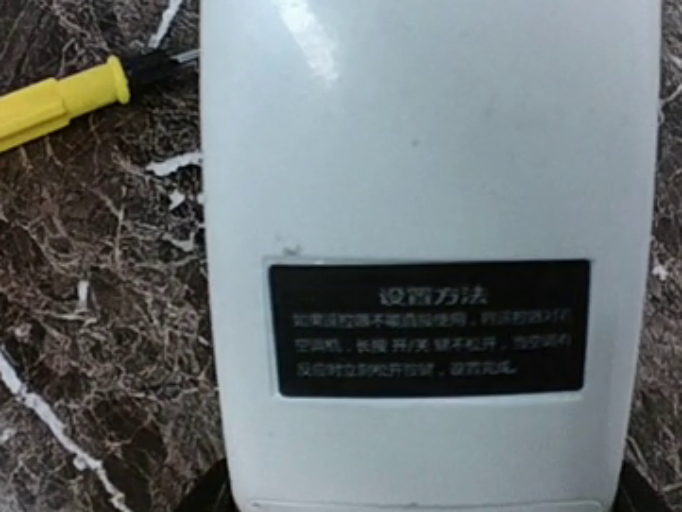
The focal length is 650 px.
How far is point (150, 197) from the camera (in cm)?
22.2
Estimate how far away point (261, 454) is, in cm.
7.4
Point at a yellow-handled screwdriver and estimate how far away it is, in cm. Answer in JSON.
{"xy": [44, 108], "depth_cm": 20.5}
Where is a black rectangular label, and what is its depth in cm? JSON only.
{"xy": [488, 327], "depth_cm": 7.2}
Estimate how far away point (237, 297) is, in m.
0.071
